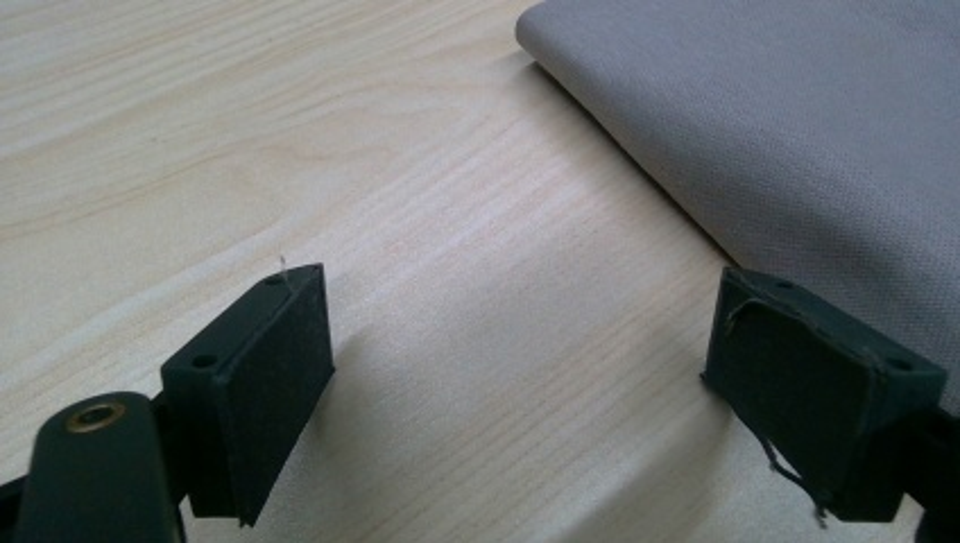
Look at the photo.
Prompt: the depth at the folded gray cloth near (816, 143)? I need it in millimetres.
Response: 98

